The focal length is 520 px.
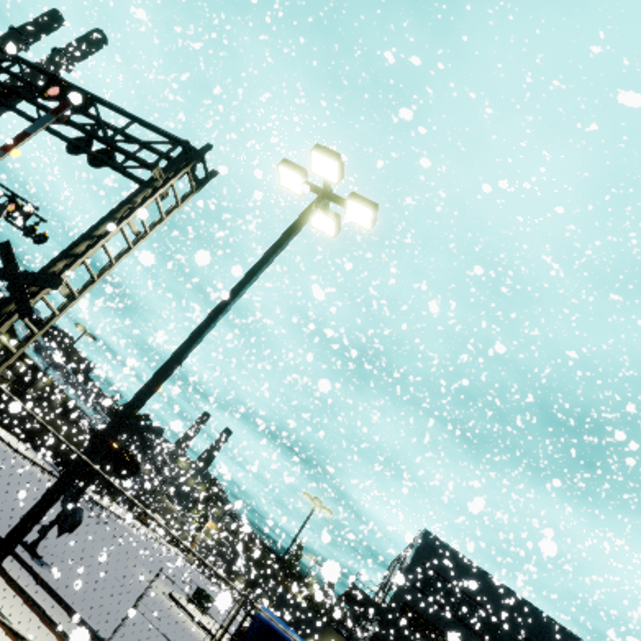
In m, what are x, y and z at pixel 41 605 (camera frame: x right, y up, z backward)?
(-6.62, -6.57, -13.11)

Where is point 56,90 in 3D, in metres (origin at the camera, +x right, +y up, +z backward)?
(-6.00, 5.24, -11.07)

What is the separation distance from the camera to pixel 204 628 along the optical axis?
33.8 meters

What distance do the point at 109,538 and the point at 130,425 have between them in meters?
24.3

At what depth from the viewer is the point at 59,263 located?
9583mm

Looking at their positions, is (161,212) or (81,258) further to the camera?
(161,212)

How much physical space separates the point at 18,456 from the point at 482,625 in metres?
37.6

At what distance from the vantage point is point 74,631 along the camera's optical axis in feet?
17.9

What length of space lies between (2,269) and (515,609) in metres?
47.4

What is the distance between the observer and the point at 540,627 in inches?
1755

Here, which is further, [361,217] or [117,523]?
[117,523]

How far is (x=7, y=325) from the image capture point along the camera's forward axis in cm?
875

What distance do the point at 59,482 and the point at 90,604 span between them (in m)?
11.0

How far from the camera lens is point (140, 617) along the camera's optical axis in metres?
21.0

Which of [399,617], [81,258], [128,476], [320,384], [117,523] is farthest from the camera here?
[117,523]

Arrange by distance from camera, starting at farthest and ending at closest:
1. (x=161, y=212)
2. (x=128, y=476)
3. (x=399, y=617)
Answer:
(x=399, y=617) → (x=128, y=476) → (x=161, y=212)

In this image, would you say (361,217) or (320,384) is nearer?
(320,384)

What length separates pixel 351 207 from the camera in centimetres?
1088

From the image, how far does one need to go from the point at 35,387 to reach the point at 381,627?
42.4 metres

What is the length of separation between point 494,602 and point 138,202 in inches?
1811

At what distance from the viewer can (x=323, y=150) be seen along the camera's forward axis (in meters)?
10.2

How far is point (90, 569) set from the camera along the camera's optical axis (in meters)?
21.6

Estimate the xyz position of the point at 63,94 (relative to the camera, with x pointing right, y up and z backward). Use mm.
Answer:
(-5836, 5157, -11060)
